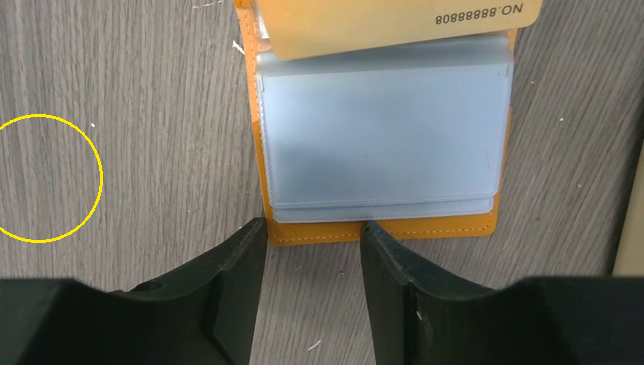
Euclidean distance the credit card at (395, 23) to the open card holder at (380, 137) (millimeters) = 39
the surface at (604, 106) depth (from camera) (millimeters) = 134
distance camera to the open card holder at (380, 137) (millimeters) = 125
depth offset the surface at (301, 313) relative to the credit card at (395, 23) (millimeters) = 66
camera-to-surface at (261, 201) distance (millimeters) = 149
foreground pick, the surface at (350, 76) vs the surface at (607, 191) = surface at (350, 76)
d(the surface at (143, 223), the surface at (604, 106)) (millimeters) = 207
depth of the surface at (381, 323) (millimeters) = 97
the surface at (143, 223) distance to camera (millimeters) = 154
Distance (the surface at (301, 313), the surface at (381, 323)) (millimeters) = 81
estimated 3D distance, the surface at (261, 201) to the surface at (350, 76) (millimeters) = 67
